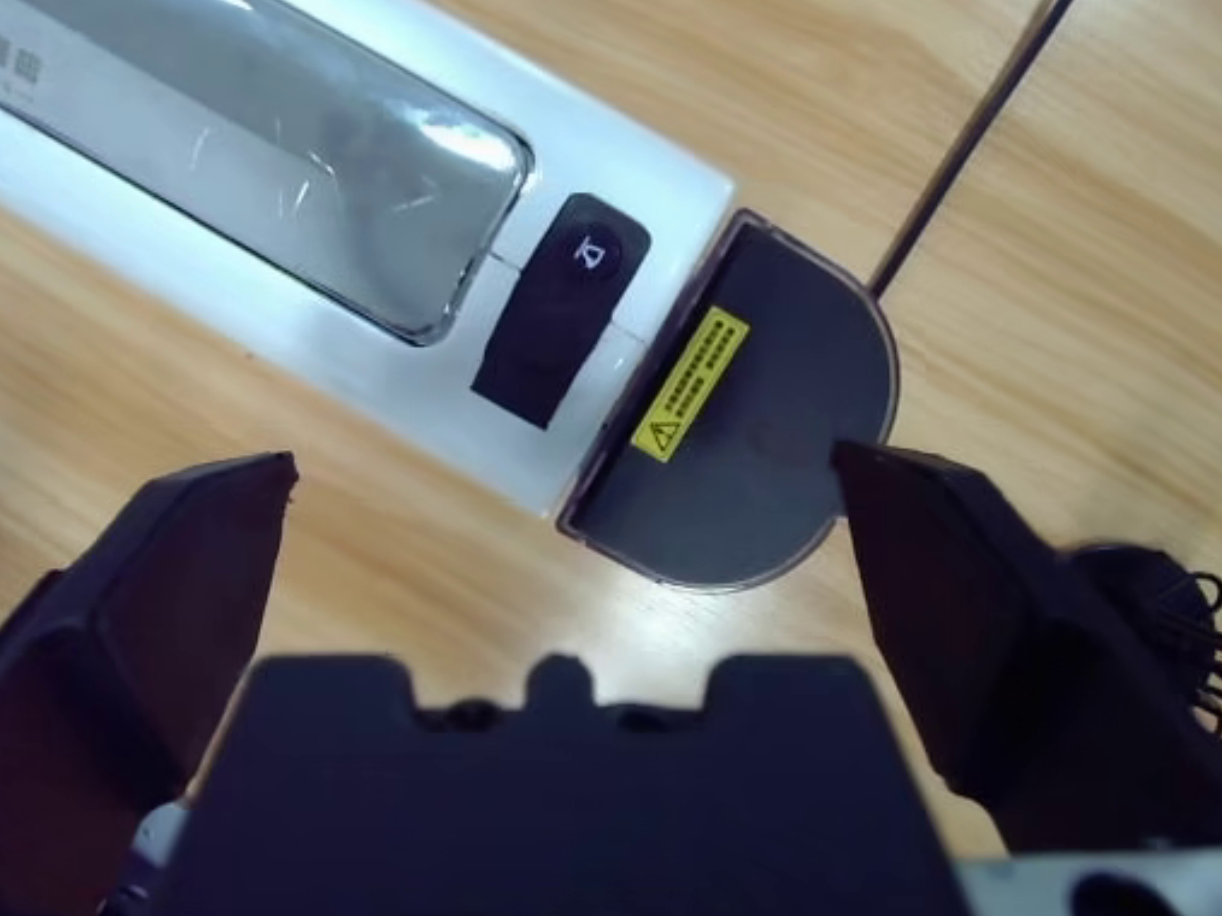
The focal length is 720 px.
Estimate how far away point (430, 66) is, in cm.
15.8
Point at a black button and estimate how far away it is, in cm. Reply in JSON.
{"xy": [579, 271], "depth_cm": 15.1}
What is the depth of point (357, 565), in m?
0.390
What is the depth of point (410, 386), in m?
0.164
